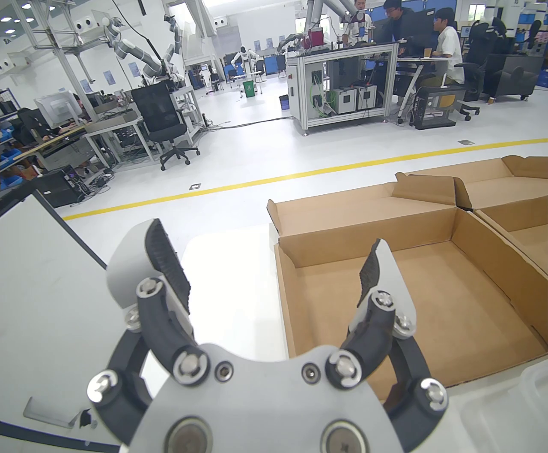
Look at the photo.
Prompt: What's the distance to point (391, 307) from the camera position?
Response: It's roughly 7.9 cm from the lens.

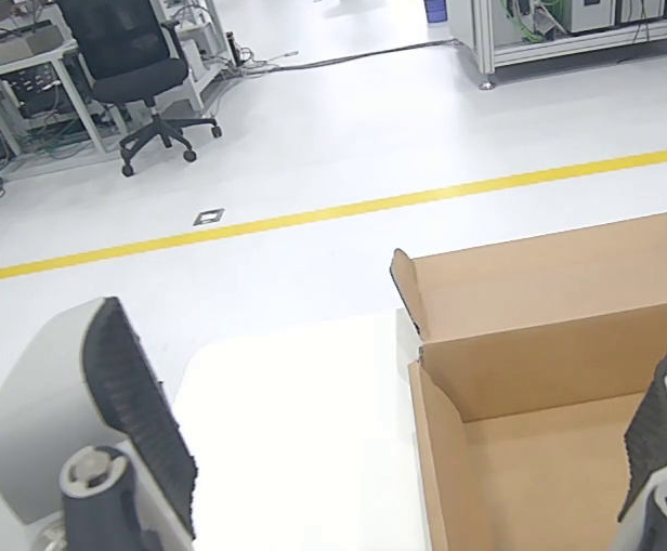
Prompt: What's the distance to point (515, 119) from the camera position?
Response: It's roughly 247.2 cm from the lens.

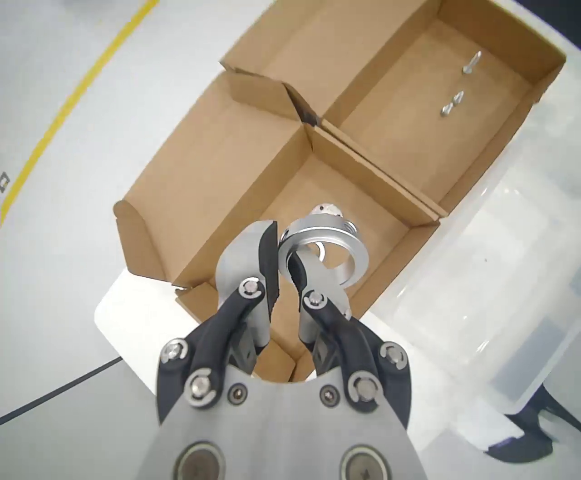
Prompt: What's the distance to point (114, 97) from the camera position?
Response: It's roughly 121.9 cm from the lens.

